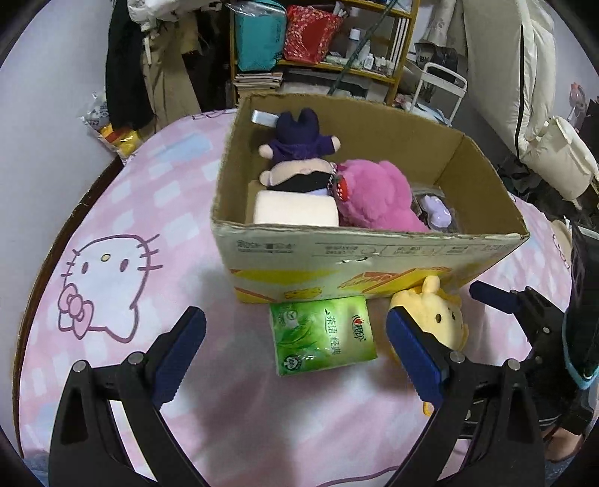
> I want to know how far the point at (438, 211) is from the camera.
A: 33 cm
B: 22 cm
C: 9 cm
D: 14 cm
B
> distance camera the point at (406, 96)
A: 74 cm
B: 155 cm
A
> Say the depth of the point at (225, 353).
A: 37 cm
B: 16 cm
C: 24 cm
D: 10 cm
B
